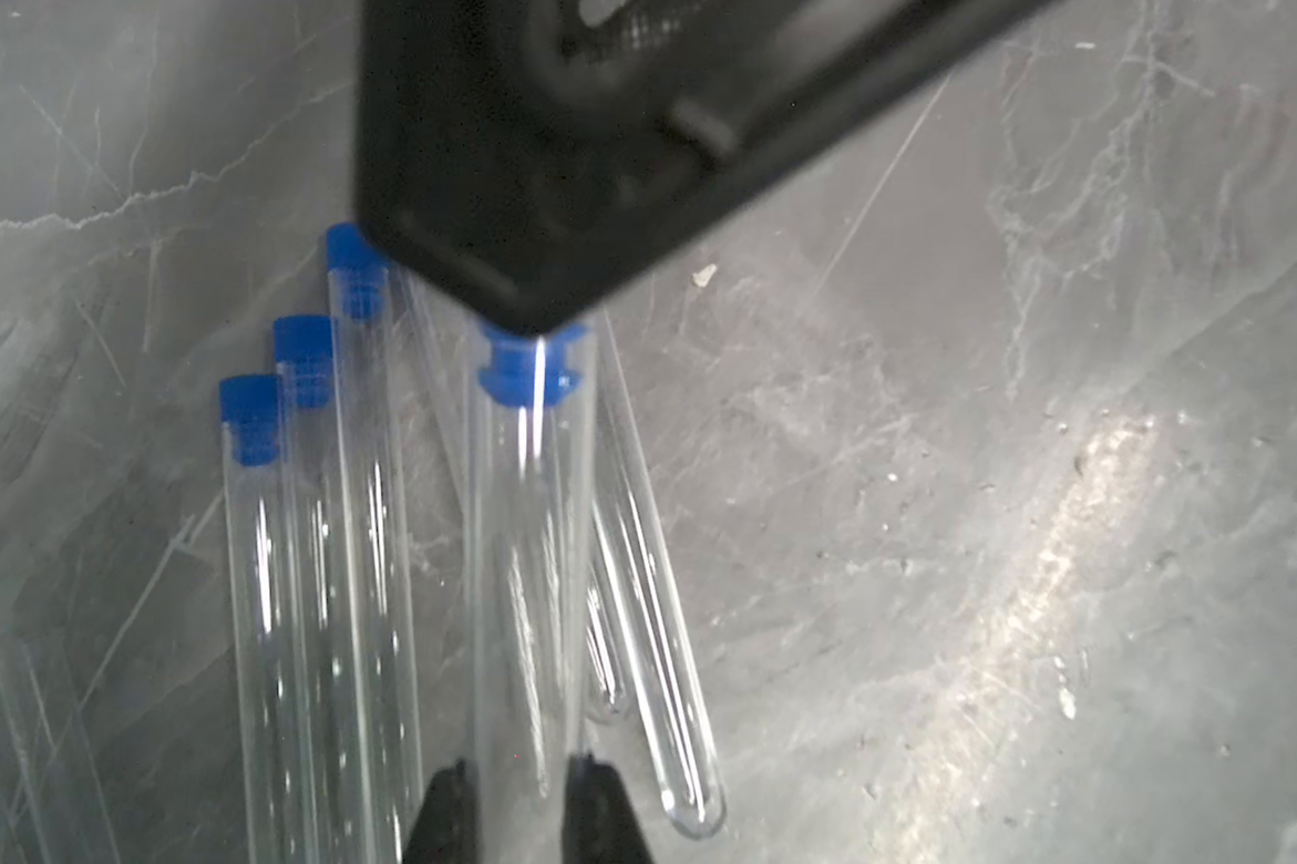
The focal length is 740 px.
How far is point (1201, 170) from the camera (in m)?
0.17
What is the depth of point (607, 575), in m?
0.17
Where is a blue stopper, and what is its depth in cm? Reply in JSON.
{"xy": [254, 390], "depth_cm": 19.4}
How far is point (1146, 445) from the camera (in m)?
0.16
